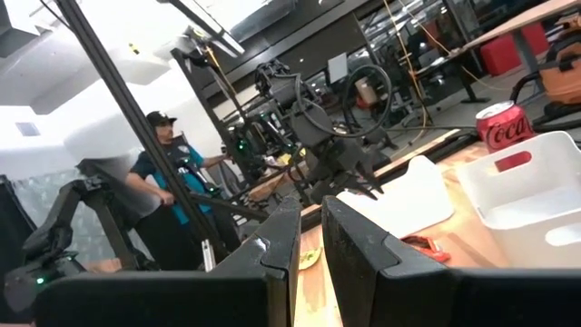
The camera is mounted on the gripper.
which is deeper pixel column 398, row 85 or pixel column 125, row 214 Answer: pixel column 398, row 85
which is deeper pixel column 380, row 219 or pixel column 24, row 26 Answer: pixel column 24, row 26
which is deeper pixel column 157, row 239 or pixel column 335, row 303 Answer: pixel column 157, row 239
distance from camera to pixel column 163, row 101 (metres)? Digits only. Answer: 3.23
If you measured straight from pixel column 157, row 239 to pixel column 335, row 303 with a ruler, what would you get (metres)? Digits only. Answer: 3.08
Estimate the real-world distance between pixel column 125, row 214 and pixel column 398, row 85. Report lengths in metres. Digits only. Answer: 3.70
